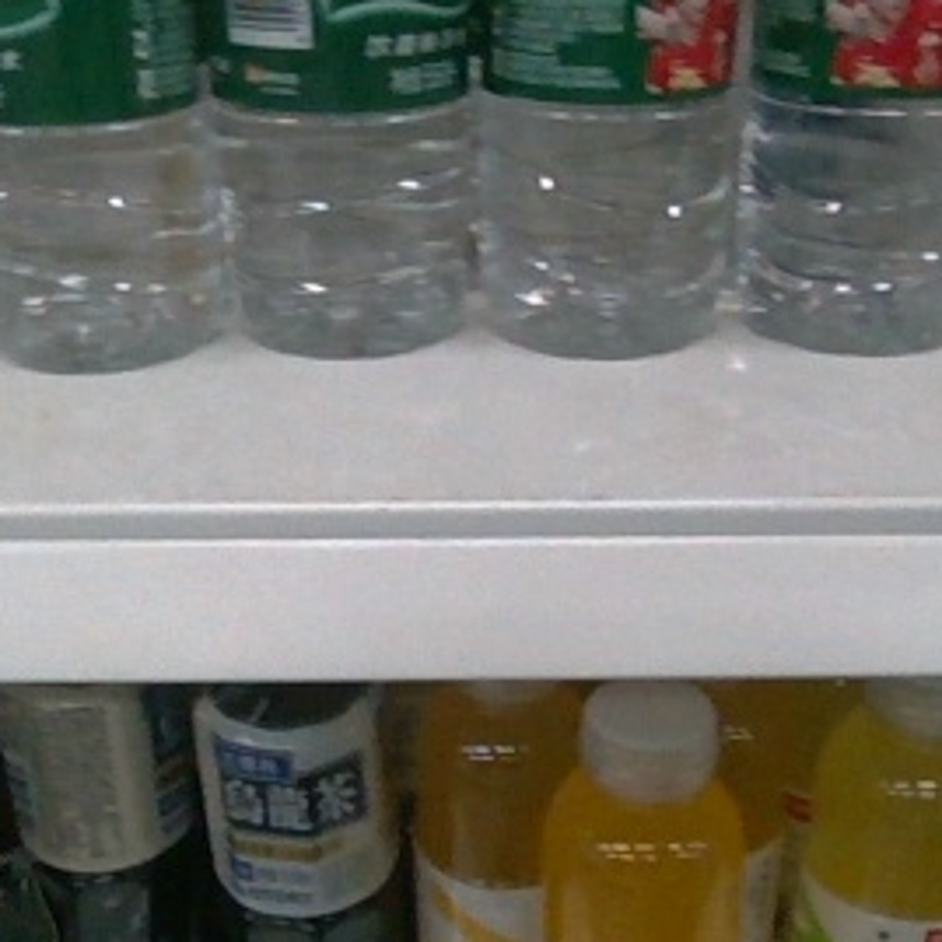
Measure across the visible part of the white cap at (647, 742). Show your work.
True size ≈ 4.0 cm
Edge pixels: (583, 742), (719, 742)
Size in the image = 719 - 583 = 136 px
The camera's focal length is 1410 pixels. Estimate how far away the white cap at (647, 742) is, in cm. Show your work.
Distance = focal length · true size / size in the image = 1410 · 4.0 / 136 = 41.5 cm
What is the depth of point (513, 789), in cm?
46.5
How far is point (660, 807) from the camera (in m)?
0.415
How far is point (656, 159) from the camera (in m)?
0.329
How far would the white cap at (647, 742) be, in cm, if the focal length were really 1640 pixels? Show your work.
Distance = focal length · true size / size in the image = 1640 · 4.0 / 136 = 48.2 cm
